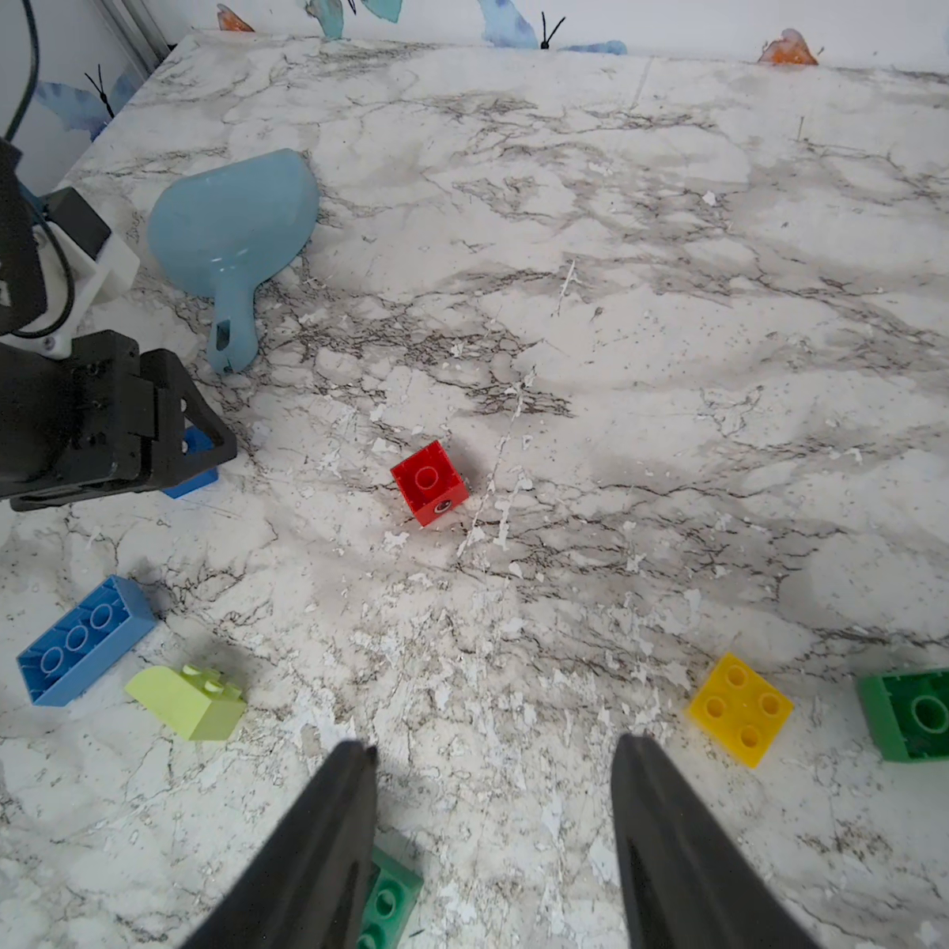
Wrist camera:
[request] If crop_x is updated from the yellow brick at pixel x=741, y=711's center x to the green studded brick at pixel x=394, y=896's center x, does the crop move toward the left or right?
[reply] Left.
[request] If this photo were flipped left-to-right, would the green studded brick at pixel x=394, y=896 be to the right or left of the yellow brick at pixel x=741, y=711?
[reply] Right.
